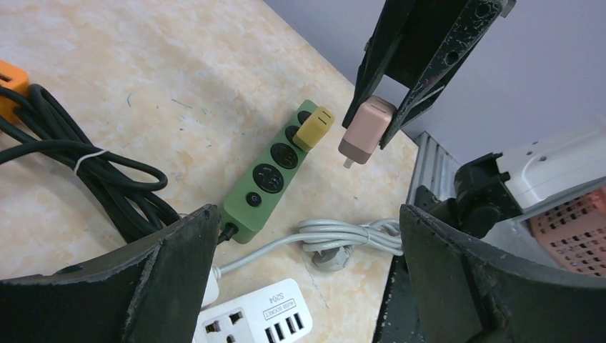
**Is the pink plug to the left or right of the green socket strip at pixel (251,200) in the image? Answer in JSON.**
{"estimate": "right"}

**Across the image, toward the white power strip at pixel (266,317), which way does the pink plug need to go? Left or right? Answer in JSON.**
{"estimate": "left"}

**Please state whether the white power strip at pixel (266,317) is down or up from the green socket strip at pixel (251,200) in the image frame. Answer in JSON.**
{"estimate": "down"}

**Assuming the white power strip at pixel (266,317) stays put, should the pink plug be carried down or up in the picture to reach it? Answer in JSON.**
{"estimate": "down"}

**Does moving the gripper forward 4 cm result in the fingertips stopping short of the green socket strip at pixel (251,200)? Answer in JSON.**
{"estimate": true}

